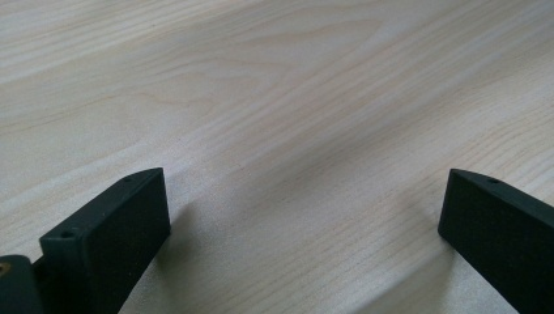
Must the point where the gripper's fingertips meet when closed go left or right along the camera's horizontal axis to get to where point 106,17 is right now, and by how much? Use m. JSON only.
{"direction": "left", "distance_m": 0.120}

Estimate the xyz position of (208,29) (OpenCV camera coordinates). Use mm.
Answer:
(-43, -79, 175)

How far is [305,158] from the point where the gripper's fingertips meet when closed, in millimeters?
20

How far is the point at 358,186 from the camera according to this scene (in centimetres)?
12.5

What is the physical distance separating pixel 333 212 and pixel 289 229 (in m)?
0.020

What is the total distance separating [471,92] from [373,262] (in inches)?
4.25

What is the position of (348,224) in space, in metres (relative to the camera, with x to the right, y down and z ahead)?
(0.029, 0.027, 0.116)

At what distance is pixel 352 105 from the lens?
0.480 ft

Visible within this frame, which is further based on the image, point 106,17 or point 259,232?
point 106,17

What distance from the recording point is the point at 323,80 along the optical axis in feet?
0.508

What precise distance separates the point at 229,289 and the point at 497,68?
0.180 meters

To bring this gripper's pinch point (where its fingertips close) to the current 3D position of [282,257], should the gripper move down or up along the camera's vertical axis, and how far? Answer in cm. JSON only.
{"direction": "down", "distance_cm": 3.1}

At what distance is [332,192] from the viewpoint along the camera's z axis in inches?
4.85

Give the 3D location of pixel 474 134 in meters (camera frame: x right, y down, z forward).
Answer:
(0.097, -0.011, 0.138)

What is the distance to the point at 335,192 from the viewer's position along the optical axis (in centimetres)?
12.3

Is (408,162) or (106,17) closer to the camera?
(408,162)

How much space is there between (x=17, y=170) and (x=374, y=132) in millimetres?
167

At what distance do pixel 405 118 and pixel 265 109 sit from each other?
0.231 ft

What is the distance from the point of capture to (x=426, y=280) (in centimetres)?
10.7

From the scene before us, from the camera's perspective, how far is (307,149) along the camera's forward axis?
13.4 centimetres

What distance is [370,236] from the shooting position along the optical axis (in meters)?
0.114

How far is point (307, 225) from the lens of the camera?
11.6 centimetres

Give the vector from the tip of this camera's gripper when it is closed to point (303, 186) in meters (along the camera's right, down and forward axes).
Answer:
(0.002, 0.005, 0.011)
